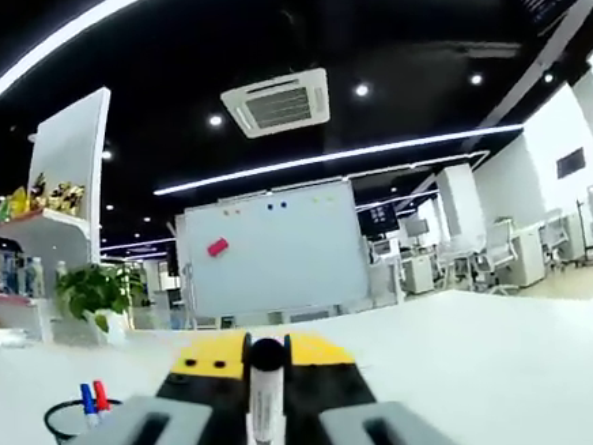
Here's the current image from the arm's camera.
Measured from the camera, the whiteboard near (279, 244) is 1403 millimetres away.
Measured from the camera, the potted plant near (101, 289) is 782 millimetres away.
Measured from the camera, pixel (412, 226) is 6385 millimetres away.
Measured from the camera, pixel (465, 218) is 5631 millimetres away.
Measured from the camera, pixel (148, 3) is 1493 millimetres away.
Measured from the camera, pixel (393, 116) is 3614 millimetres away.
